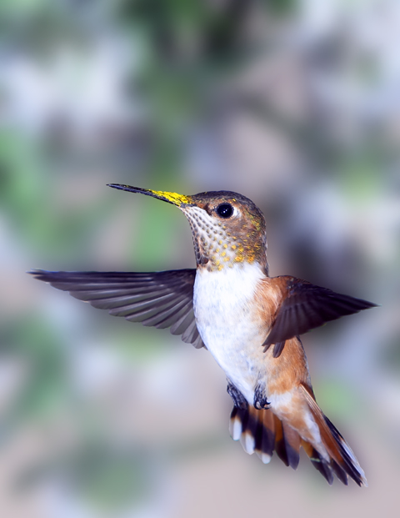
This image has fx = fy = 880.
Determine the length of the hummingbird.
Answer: I make the hummingbird about 76 millimeters.
